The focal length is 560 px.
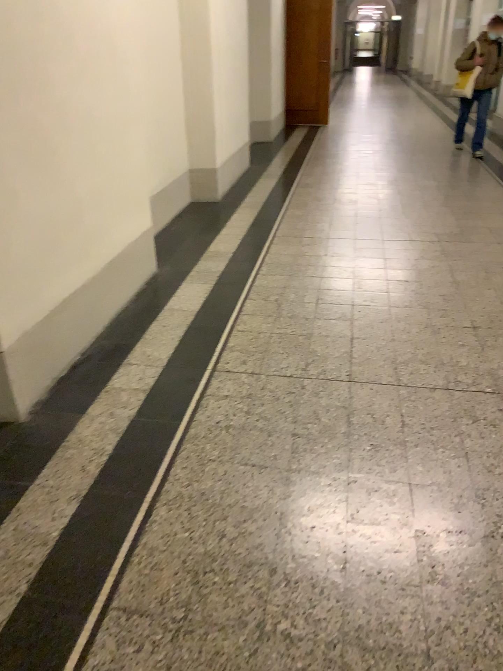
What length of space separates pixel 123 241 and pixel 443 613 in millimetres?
2461

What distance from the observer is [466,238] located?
4152 millimetres

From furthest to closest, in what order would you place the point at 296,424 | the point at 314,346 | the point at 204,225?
the point at 204,225 → the point at 314,346 → the point at 296,424

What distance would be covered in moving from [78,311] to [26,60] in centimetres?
109

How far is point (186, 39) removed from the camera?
15.0ft

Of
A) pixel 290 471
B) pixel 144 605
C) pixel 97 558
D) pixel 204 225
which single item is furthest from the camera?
pixel 204 225

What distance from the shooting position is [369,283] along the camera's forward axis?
3416 mm

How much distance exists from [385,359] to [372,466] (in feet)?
2.49

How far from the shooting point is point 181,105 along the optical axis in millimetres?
4797

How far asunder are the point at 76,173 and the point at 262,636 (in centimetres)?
203

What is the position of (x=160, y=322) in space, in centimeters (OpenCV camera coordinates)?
(-48, -3, 295)

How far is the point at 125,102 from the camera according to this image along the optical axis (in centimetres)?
303

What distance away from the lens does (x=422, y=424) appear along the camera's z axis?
2145 millimetres

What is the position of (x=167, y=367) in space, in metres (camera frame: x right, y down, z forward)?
(-0.38, 0.18, 2.55)

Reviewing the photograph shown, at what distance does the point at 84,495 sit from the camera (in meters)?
1.82

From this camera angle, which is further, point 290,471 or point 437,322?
point 437,322

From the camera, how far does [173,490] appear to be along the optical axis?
1.84 m

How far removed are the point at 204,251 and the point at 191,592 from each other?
9.24 feet

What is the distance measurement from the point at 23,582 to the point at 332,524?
89 cm

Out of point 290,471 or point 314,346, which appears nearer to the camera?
point 290,471

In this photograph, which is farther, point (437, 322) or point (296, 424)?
point (437, 322)

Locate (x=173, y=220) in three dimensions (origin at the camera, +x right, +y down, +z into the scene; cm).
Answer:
(-67, -93, 481)

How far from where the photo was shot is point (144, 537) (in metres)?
1.66
